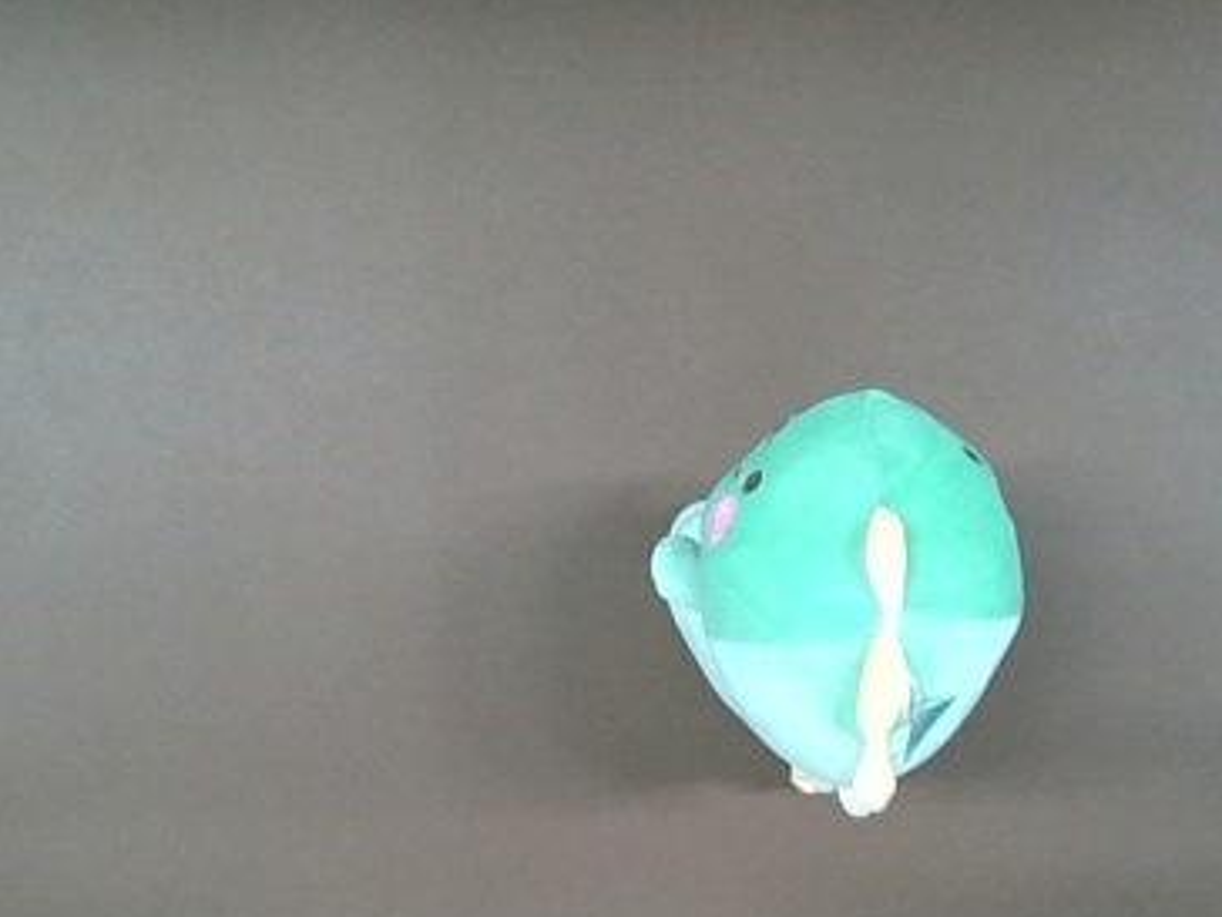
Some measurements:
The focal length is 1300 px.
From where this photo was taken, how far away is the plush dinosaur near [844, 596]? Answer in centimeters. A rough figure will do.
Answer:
Depth: 39 cm.
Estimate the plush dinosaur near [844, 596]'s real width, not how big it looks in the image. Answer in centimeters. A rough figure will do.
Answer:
11 cm
